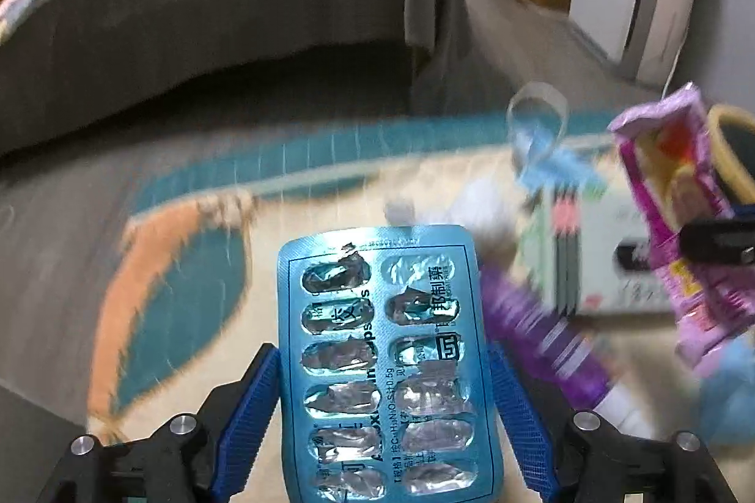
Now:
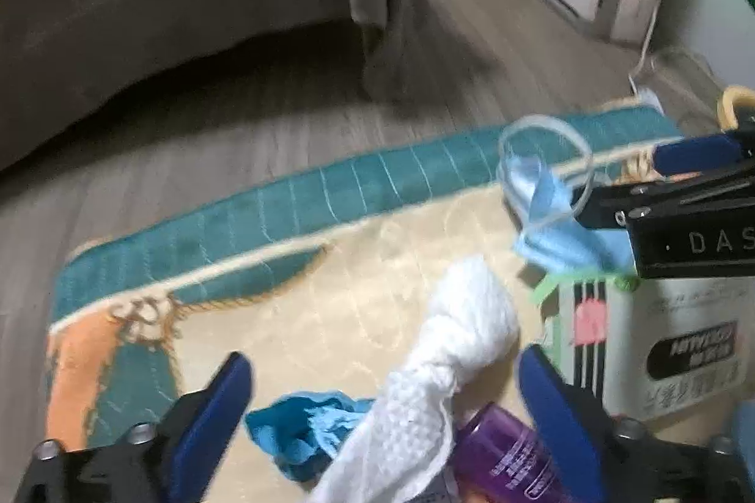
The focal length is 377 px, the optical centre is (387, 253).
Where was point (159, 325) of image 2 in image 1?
[239, 215]
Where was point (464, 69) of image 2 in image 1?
[500, 98]
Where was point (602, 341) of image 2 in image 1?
[577, 229]
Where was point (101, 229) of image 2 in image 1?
hidden
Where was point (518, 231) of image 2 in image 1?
[520, 170]
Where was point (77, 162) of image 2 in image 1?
[136, 139]
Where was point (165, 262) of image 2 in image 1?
[250, 173]
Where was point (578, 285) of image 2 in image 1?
[555, 188]
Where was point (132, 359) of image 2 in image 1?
[209, 240]
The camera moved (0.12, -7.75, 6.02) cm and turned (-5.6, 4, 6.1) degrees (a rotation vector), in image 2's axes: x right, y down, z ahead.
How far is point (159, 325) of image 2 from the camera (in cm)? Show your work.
In image 1: (239, 215)
Lens distortion: too large to triangulate
Depth by eye ≈ 17.6 cm
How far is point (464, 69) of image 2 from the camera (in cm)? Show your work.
In image 1: (500, 98)
Lens distortion: too large to triangulate
Depth by eye ≈ 67.9 cm
